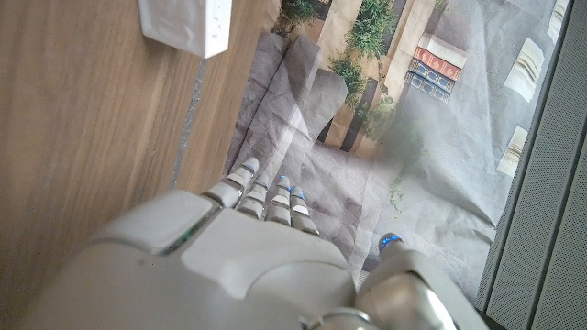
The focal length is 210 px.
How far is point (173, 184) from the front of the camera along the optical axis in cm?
29.4

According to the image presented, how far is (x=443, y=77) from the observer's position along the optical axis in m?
0.572

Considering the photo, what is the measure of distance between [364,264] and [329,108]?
1.353 ft

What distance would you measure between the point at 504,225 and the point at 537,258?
0.203 meters

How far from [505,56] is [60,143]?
0.904m

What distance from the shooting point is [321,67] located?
0.537m

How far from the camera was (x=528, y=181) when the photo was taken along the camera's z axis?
3.988 ft

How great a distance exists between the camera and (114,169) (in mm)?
178

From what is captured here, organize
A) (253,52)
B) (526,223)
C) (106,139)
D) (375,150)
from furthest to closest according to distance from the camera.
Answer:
(526,223) → (375,150) → (253,52) → (106,139)

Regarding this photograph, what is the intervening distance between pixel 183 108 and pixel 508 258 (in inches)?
69.66

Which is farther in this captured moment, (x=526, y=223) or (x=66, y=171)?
(x=526, y=223)

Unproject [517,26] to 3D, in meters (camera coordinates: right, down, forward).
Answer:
(0.610, -0.374, 0.569)

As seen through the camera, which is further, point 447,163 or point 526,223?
point 526,223

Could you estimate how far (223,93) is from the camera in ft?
1.267

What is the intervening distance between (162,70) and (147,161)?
0.292 feet

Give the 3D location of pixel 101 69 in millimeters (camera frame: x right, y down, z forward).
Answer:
(-136, -66, 143)

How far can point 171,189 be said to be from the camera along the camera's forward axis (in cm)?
29.0

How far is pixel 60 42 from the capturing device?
116mm

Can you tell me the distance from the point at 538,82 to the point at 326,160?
661 millimetres

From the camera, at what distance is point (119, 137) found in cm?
17.5

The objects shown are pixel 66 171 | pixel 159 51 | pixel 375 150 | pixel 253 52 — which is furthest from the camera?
pixel 375 150

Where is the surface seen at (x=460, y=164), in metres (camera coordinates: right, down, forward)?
(0.475, -0.021, 0.596)
